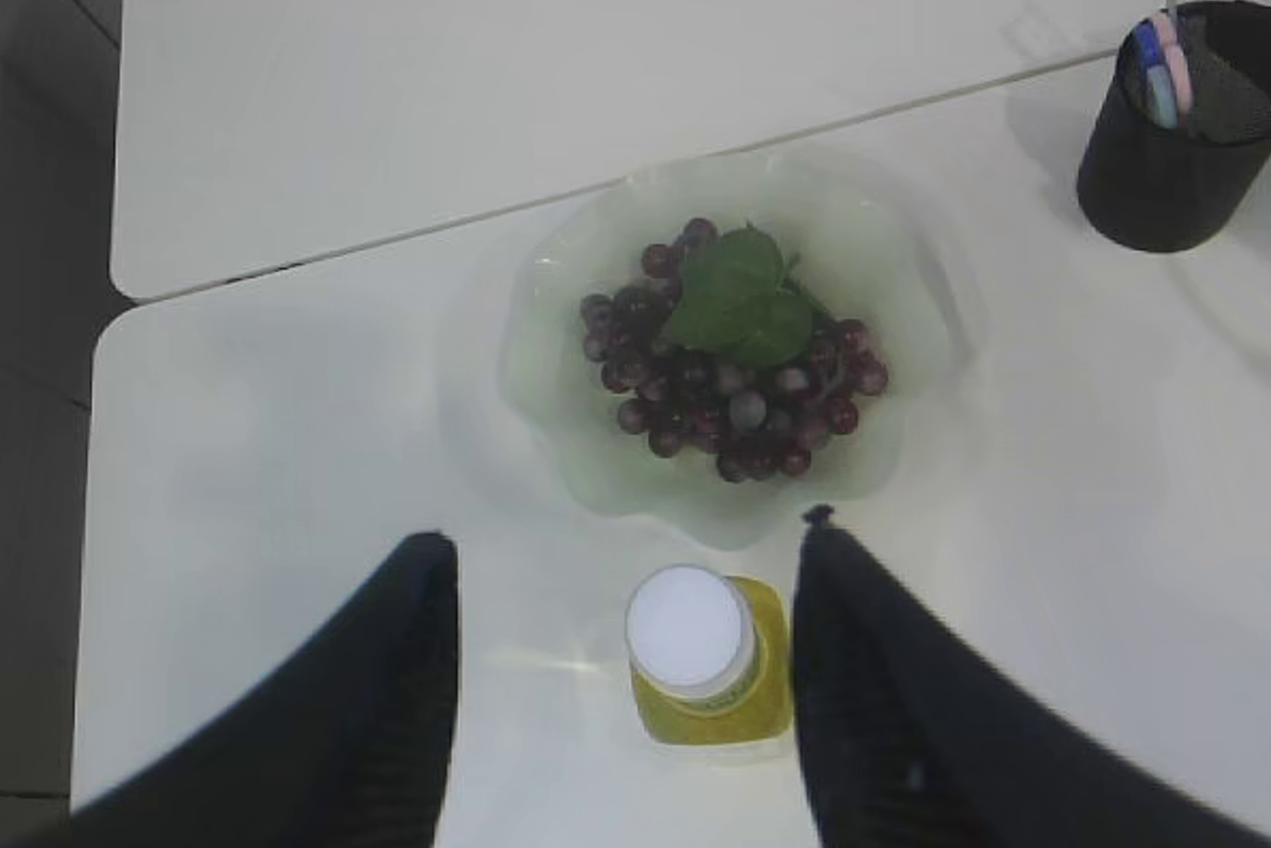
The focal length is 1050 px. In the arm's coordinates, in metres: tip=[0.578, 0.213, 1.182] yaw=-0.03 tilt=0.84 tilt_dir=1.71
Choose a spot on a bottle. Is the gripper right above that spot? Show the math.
Bottle: at (698, 645)
Going straight down, the gripper lands at: (774, 792)
Offset right in the picture ≈ -0.013 m
Offset up in the picture ≈ 0.033 m
Picture right, in the arm's axes = (cos(yaw), sin(yaw)) = (cos(-0.03), sin(-0.03)) = (1.000, -0.030)
Picture up, in the arm's axes = (-sin(yaw), cos(yaw)) = (0.030, 1.000)
Move = offset right · picture right + offset up · picture up = -0.013 · (1.000, -0.030) + 0.033 · (0.030, 1.000) = (-0.012, 0.033) m
Goal = tip + move = (0.578, 0.213) + (-0.012, 0.033) = (0.566, 0.246) m
Length of the move = √((-0.012)² + 0.033²) = 0.035 m
Lined up (within 0.02 m)? 0.035 ≥ 0.02, so no
